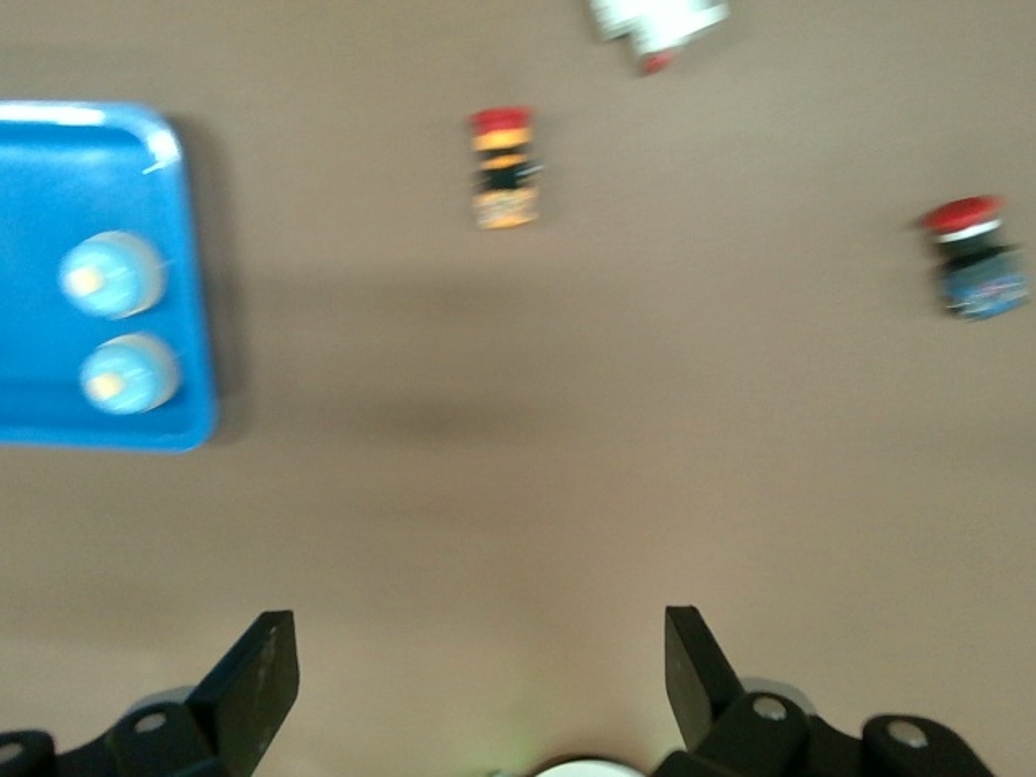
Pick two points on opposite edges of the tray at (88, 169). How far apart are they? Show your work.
Real size ≈ 27.0 cm
Opposite edges: (108, 104), (108, 447)
Apparent size = 447 - 104 = 343 px
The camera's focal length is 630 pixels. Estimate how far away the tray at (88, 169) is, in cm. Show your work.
Depth = focal length × real size / apparent size = 630 × 27.0 / 343 = 49.6 cm
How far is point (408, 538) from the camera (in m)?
0.553
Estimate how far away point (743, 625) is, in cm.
54.7
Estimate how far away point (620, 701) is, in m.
0.586
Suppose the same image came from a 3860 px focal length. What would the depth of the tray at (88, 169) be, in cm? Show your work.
Depth = focal length × real size / apparent size = 3860 × 27.0 / 343 = 303.8 cm
